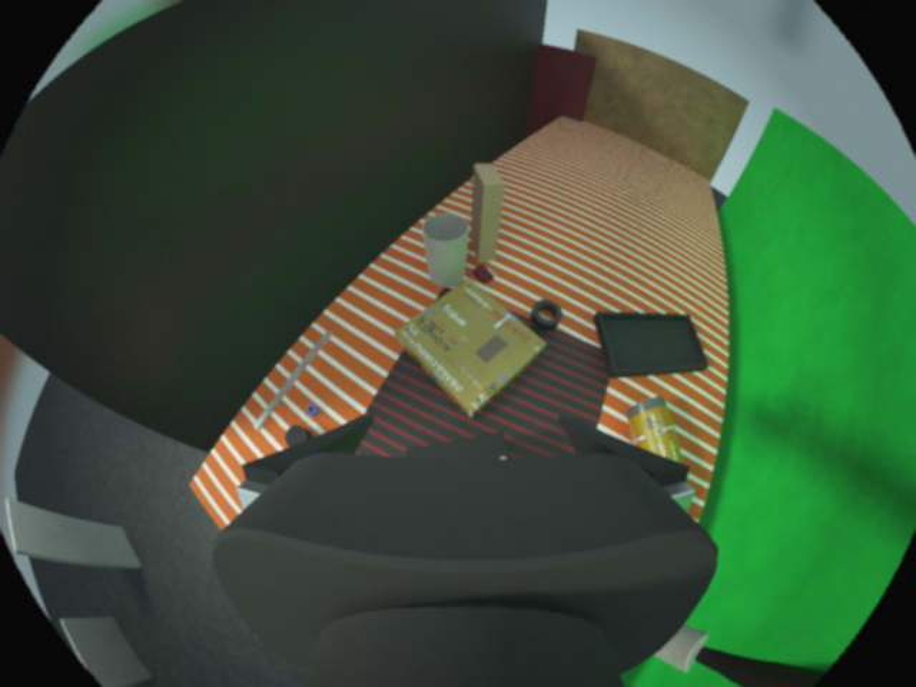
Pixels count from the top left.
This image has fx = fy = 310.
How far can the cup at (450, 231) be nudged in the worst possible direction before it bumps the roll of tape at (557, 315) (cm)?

about 13.5 cm

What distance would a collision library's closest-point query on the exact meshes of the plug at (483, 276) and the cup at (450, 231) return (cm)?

about 1.3 cm

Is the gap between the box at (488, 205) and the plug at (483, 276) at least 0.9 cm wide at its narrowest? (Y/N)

Y

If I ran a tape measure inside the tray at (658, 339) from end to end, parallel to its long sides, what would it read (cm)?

about 21.2 cm

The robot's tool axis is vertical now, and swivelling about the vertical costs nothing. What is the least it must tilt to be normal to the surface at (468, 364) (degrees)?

about 0 degrees

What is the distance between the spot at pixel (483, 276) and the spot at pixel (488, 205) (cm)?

about 13.1 cm

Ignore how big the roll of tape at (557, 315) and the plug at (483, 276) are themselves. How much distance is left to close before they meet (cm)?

about 9.2 cm

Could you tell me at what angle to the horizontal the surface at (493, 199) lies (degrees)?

about 90 degrees

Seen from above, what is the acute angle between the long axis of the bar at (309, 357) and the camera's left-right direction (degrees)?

about 60 degrees

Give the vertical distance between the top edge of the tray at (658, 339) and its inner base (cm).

about 1.5 cm

